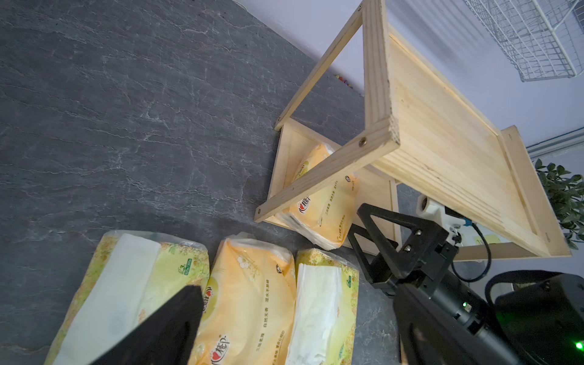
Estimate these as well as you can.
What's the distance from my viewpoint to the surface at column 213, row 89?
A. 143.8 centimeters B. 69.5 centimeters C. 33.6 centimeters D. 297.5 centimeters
C
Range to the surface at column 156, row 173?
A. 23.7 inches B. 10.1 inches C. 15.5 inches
B
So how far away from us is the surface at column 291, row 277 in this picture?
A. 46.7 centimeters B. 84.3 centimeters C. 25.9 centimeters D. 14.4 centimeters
C
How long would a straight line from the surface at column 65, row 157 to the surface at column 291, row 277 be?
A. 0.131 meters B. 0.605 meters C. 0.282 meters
C
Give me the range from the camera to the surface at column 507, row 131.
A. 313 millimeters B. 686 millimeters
A
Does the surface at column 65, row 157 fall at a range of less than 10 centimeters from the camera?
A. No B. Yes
A
